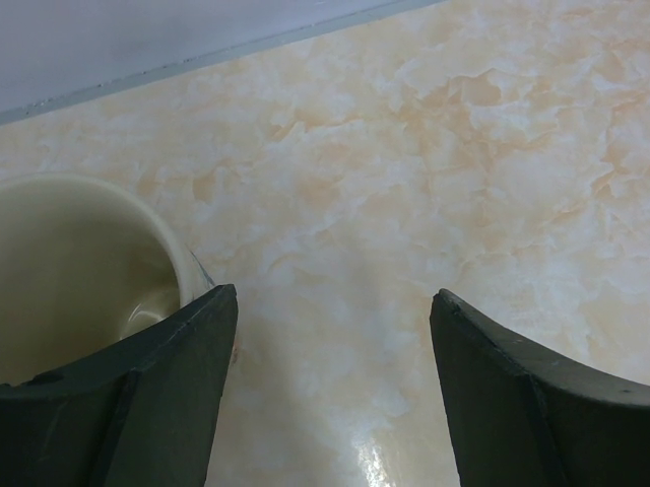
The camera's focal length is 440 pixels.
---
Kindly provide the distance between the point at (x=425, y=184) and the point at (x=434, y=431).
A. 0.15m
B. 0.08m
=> A.
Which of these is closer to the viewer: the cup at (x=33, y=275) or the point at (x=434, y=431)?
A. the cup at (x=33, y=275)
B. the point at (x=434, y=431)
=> A.
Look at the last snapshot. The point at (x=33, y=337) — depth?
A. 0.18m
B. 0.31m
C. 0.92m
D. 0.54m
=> A.
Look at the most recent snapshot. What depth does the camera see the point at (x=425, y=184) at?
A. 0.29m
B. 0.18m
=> A.
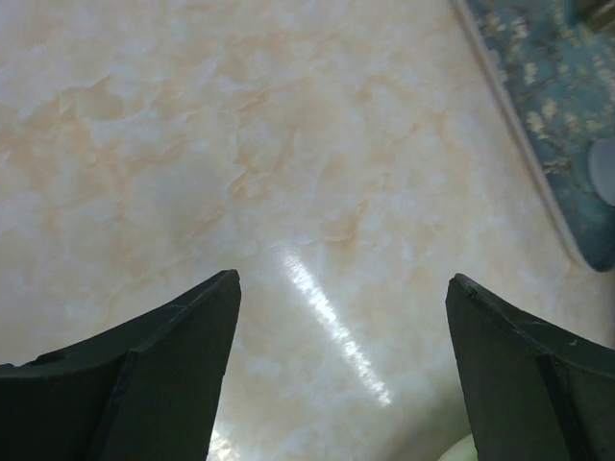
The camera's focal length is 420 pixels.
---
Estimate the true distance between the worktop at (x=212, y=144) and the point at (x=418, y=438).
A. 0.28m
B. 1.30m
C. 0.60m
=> A.
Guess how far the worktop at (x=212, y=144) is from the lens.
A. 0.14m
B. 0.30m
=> B.
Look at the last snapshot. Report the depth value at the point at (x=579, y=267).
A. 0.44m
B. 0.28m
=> A.
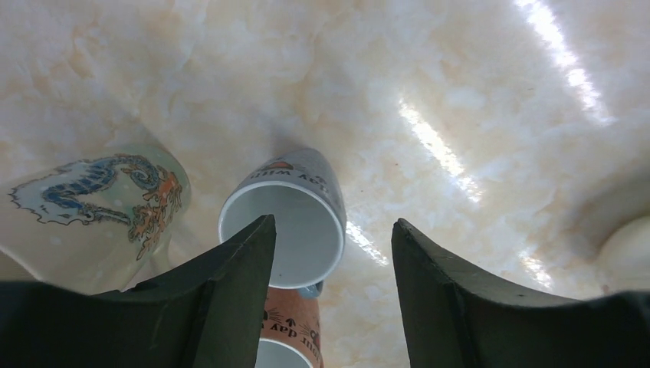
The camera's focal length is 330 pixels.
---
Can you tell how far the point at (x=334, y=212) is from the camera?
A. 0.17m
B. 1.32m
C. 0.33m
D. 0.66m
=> A.
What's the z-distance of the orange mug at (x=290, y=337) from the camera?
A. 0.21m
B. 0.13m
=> A.
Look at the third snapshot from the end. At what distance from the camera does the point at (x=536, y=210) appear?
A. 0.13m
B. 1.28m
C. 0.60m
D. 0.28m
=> D.
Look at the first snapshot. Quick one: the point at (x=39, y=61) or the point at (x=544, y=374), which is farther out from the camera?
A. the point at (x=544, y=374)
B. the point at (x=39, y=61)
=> B.
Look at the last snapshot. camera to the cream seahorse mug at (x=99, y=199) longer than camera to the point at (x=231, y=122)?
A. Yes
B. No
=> B.
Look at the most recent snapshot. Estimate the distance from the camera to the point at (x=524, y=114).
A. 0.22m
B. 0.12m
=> A.
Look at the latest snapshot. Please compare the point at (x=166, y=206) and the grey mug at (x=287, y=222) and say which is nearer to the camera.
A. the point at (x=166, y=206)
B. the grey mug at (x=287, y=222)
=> B.
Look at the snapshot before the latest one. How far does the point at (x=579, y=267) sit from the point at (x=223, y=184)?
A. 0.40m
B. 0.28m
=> A.
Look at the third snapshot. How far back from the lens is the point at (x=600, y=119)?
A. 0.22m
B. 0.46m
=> A.
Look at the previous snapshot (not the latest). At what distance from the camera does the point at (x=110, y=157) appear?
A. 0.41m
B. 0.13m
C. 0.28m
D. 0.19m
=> C.
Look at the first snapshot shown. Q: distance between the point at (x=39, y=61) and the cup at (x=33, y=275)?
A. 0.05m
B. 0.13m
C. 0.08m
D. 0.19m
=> D.
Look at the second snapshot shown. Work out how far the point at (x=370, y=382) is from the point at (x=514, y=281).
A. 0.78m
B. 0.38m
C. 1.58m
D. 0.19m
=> D.
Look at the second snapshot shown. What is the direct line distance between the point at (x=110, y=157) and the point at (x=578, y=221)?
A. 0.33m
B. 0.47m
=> B.
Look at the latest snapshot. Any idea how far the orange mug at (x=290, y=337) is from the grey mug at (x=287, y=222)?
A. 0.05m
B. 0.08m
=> B.
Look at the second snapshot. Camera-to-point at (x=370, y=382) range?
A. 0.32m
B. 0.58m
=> A.
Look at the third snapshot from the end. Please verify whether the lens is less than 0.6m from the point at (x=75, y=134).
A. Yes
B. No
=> A.
